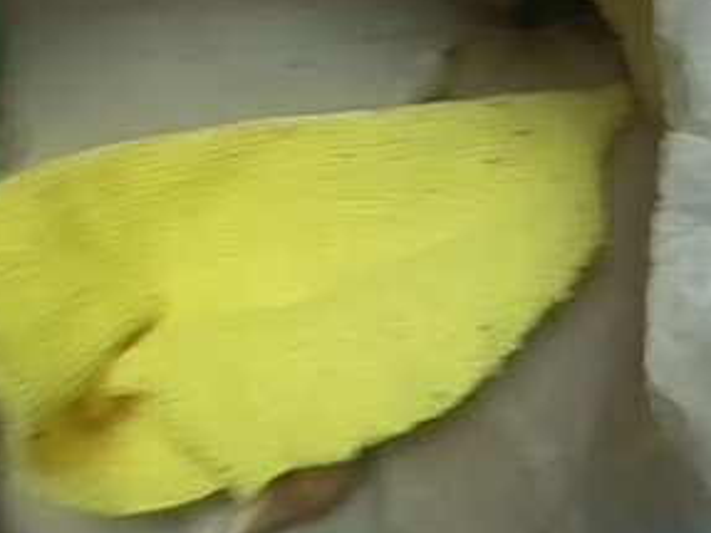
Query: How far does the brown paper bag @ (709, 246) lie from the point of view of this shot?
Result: 12.5 cm.
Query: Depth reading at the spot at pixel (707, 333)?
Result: 12.3 cm.
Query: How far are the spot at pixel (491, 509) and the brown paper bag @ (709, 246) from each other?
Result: 11.1 cm.
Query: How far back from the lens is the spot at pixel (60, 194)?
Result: 18.7 cm.
